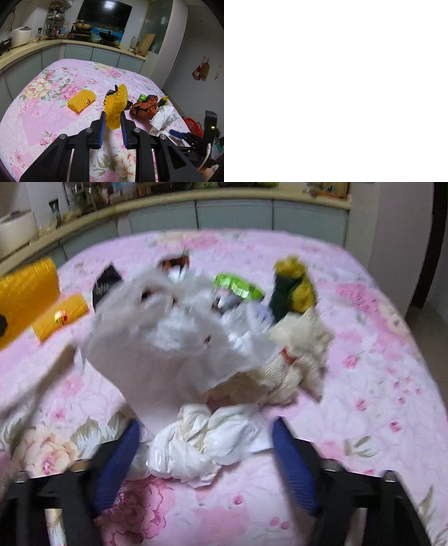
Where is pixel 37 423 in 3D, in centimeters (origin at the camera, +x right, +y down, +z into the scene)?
(-15.0, 4.8, 12.9)

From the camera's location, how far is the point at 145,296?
0.284 feet

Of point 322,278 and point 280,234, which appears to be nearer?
point 322,278

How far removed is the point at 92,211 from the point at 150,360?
1.399m

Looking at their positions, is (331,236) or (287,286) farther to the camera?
(331,236)

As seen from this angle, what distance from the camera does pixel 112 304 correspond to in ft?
0.271

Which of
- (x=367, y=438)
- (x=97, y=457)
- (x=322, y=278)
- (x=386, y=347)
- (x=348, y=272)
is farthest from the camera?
(x=348, y=272)

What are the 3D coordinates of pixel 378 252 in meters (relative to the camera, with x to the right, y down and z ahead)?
(0.643, -0.449, 0.658)

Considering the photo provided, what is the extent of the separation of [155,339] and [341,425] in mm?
120

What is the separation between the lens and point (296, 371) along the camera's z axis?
0.133m

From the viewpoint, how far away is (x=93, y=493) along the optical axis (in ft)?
0.193

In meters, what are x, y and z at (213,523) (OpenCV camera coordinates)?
(-0.003, 0.080, 0.091)

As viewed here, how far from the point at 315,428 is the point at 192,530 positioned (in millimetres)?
92

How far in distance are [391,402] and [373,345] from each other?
2.40 inches

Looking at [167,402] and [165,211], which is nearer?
[167,402]

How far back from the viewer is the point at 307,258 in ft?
1.049

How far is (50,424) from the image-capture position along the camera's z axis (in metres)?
0.129

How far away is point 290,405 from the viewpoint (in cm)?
14.0

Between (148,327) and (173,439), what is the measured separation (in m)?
0.057

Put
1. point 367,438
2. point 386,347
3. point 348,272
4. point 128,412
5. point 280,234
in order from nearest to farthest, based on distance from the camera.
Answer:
point 367,438 < point 128,412 < point 386,347 < point 348,272 < point 280,234

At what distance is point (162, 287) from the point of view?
0.287ft

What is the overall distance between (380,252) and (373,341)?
822 millimetres

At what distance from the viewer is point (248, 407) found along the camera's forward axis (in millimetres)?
127
